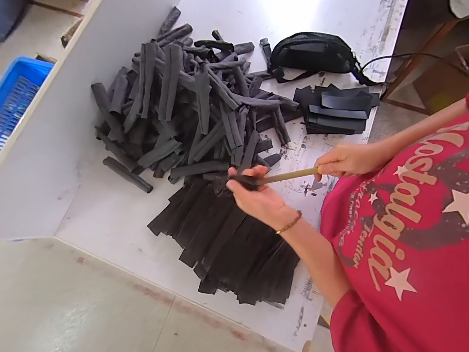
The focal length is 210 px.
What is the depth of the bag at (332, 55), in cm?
74.2
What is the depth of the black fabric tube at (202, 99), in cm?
57.6
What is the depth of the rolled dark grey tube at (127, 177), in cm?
70.0
